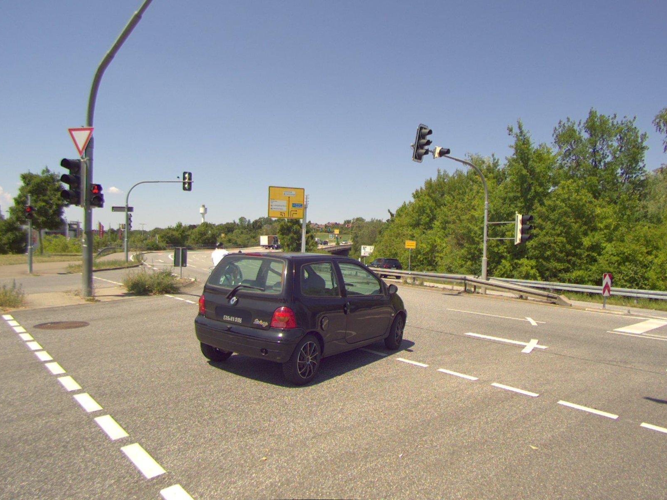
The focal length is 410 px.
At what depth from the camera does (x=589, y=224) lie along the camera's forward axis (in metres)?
24.2

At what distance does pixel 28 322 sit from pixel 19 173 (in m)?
38.3

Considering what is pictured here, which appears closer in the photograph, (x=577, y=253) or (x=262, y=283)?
(x=262, y=283)

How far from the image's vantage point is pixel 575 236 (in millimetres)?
23292

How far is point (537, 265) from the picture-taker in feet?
80.3

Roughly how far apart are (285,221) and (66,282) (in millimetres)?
45985

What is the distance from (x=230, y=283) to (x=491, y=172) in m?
38.2

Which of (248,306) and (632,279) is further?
(632,279)

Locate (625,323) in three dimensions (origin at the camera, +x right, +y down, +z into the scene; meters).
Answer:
(7.10, 1.72, 10.24)

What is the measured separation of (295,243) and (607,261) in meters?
42.9

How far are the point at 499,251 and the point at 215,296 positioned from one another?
25.5 metres

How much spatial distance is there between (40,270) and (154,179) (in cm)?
1323

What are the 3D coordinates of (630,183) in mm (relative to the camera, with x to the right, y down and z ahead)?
(17410, -3779, 24824)

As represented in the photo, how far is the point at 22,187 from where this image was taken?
122 feet

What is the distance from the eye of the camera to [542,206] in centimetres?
2406

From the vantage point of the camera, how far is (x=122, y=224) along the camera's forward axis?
29.0m

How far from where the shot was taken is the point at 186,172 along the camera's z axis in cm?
3087

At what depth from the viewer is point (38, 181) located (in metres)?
36.4

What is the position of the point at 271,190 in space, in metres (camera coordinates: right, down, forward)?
(-7.26, -6.62, 47.21)

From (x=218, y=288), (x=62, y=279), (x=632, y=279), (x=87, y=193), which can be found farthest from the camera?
(x=632, y=279)

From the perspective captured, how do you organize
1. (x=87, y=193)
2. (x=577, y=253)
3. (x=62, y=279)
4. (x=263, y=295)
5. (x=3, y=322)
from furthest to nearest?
(x=577, y=253) > (x=62, y=279) > (x=87, y=193) > (x=3, y=322) > (x=263, y=295)

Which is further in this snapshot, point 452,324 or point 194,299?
point 452,324

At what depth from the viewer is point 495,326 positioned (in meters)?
8.85
